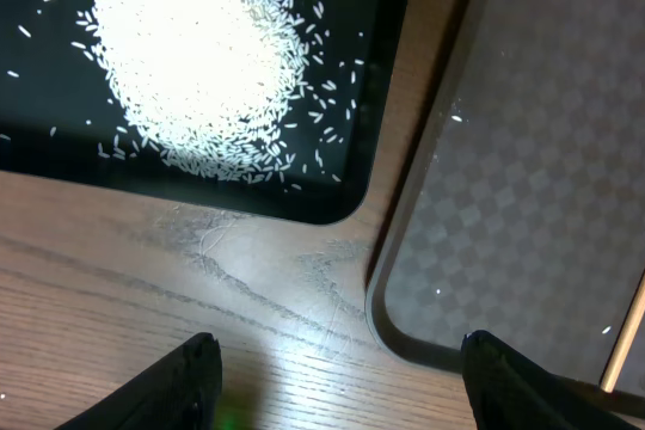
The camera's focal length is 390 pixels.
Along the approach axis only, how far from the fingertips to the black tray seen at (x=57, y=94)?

about 15.5 centimetres

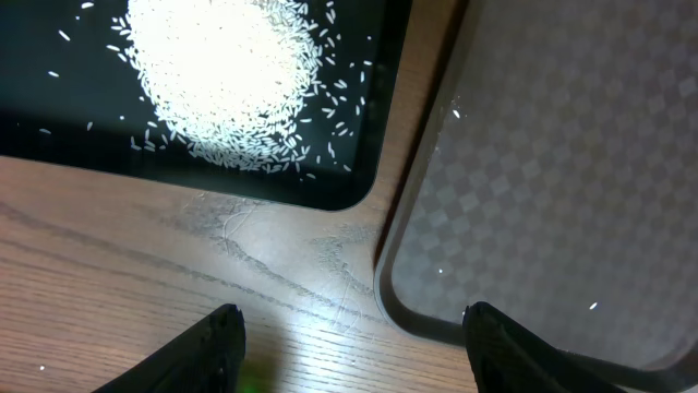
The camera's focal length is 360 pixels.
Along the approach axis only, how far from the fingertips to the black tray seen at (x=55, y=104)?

about 15.1 centimetres

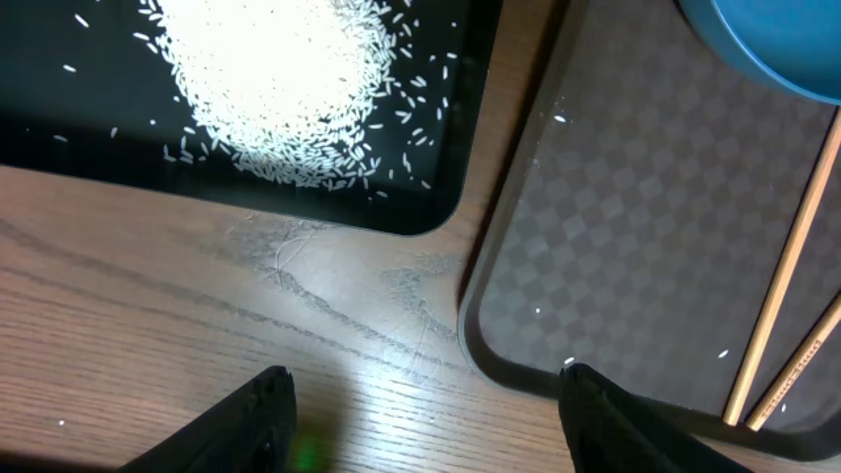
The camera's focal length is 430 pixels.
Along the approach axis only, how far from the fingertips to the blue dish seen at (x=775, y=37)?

about 18.8 centimetres

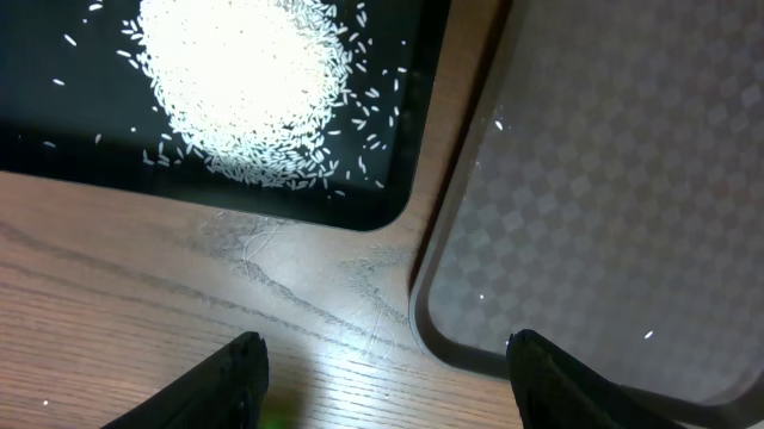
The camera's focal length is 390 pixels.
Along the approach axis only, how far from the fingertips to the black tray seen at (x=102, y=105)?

about 15.4 centimetres

